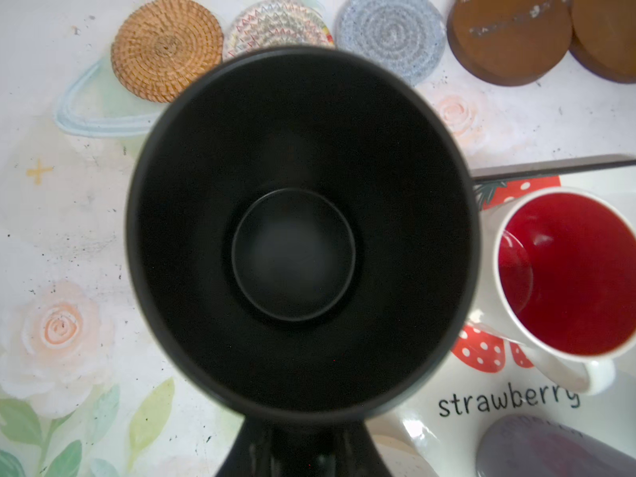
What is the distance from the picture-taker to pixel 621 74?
0.254m

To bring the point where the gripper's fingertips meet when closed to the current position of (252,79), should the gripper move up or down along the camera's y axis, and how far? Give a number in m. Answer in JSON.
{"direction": "up", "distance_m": 0.088}

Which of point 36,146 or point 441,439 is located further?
point 36,146

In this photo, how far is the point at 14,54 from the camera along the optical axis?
9.57 inches

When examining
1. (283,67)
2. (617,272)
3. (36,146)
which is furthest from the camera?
(36,146)

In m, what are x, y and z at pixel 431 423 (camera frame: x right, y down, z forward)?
(0.084, 0.130, 0.212)

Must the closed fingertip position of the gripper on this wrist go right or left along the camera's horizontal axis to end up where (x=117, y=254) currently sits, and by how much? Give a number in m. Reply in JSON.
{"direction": "left", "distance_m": 0.167}

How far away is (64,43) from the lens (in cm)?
24.7

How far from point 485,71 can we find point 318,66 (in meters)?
0.256

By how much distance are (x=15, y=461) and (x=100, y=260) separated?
152 mm

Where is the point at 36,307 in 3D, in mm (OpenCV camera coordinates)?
(-237, 55, 213)

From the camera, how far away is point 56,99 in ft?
0.782

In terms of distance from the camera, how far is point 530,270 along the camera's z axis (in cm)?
22.1

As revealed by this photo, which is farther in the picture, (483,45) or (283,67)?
(483,45)

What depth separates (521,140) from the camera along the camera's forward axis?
251 millimetres

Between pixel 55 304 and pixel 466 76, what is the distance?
16.20 inches

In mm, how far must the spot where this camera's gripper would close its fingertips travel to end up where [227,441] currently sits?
161

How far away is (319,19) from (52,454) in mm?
412

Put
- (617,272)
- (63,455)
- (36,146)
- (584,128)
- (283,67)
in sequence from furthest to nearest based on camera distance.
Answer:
(584,128) → (36,146) → (63,455) → (617,272) → (283,67)

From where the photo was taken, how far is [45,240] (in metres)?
0.221

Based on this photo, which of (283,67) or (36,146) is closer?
(283,67)

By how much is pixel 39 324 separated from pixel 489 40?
457 millimetres

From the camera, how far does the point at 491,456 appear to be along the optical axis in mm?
199

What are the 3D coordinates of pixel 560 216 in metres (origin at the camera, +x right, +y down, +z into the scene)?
(0.148, -0.013, 0.173)

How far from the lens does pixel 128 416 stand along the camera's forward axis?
0.675 ft

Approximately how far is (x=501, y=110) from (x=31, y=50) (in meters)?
0.458

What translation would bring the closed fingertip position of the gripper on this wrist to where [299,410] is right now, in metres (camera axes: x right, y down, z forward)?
(0.002, -0.013, -0.035)
